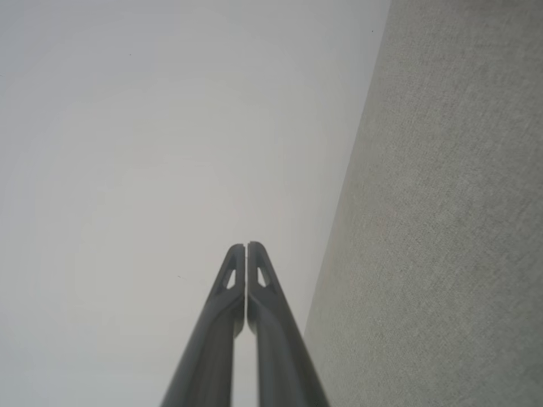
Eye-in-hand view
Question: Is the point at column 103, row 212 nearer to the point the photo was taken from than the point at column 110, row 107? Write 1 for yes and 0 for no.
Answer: 0

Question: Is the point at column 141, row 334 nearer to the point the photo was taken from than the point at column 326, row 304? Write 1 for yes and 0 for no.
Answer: 0

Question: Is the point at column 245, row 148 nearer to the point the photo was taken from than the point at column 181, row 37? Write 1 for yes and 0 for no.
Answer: 0

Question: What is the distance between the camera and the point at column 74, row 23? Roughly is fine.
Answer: 39 cm.

